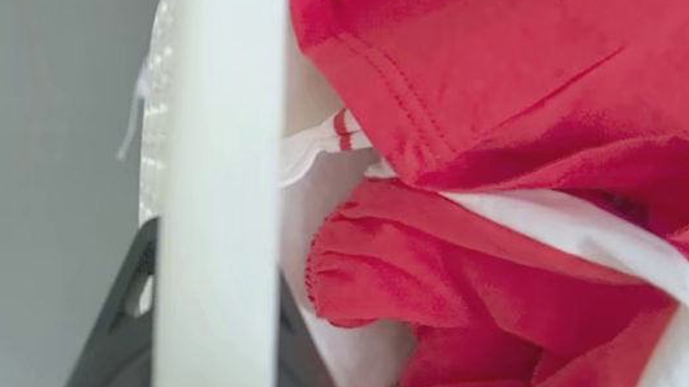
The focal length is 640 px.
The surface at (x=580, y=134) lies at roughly 7.1 in from the camera.
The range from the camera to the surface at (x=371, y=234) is 7.4 in.
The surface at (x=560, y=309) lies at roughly 7.3 in from the camera.
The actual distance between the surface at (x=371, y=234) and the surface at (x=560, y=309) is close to 2.0 in.
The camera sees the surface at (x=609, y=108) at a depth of 7.1 in.
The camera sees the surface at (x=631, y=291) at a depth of 7.1 in.
